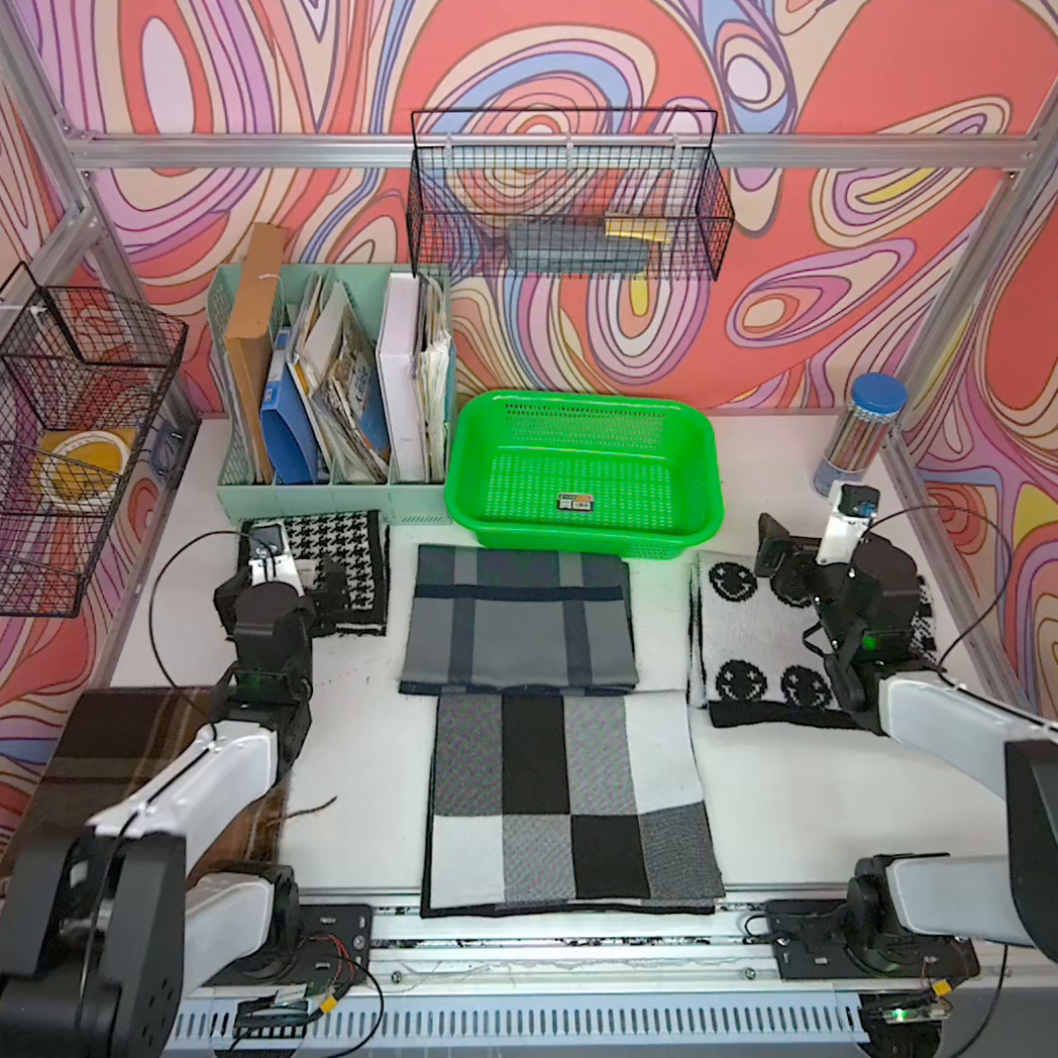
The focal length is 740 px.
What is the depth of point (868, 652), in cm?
70.7
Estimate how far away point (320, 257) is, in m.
1.049
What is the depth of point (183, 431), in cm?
122.1
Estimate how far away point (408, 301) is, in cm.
99.3
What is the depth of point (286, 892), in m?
0.670
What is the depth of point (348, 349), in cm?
101.4
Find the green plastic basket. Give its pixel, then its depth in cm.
(541, 475), 114.3 cm
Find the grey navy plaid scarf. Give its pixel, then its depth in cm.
(507, 620), 96.6 cm
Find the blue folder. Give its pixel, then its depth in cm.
(290, 450), 98.4 cm
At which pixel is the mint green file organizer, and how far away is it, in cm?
(332, 388), 95.4 cm
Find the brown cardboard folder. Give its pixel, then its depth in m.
(254, 328), 0.860 m
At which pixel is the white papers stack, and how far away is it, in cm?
(413, 339), 95.3 cm
